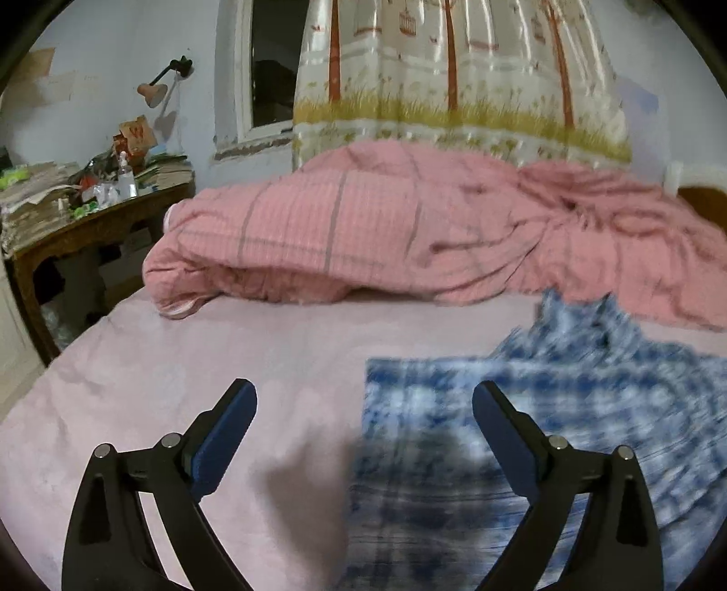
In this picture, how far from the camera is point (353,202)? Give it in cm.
35.0

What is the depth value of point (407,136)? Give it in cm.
86.3

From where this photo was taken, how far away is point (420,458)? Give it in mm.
179

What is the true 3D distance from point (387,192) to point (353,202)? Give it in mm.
56

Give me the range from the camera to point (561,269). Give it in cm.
38.0

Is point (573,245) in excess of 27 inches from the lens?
nope

